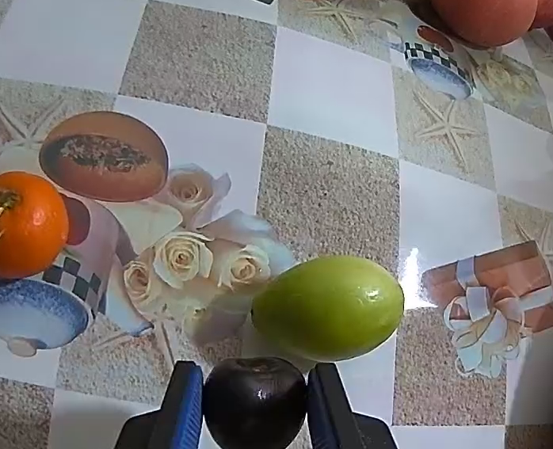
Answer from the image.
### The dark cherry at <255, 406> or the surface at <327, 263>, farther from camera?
surface at <327, 263>

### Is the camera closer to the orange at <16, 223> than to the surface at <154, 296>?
yes

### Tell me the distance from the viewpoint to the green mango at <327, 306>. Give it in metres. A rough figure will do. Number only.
0.16

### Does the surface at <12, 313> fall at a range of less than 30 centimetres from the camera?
yes

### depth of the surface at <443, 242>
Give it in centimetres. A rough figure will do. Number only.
23

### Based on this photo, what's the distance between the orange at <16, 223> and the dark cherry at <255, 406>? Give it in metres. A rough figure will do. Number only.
0.09

